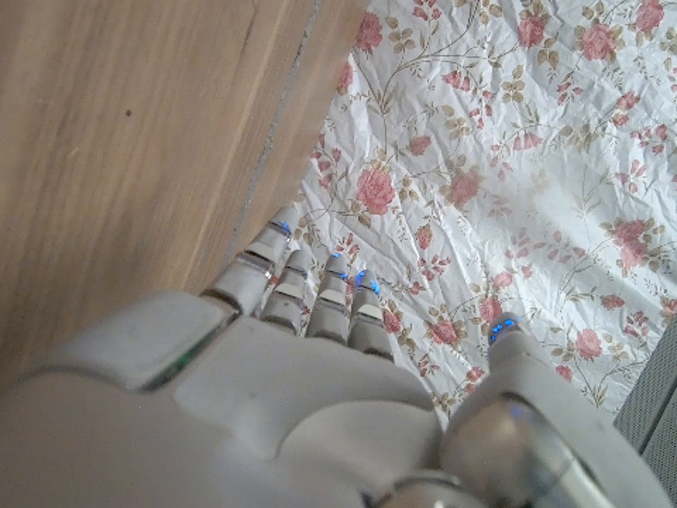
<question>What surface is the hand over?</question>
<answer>The hand is over a wrinkled white floral cloth beside a wood-grain surface.</answer>
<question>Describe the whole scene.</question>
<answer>A grey and silver robotic hand reaches in from the bottom of the view, with blue glows on several fingertips. Beyond it is a creased white fabric printed with pink-red roses and brownish leaves. A wood-grain surface fills the upper left, and a grey textured object shows at the lower right edge.</answer>
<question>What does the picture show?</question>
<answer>A light grey robotic hand with blue lights on its fingers is over a wrinkled white cloth with a pink and red floral print, next to a wooden surface.</answer>
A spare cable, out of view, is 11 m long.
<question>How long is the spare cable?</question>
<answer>The spare cable is 11 m long.</answer>
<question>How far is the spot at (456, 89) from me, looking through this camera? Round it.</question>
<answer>about 0.58 metres</answer>
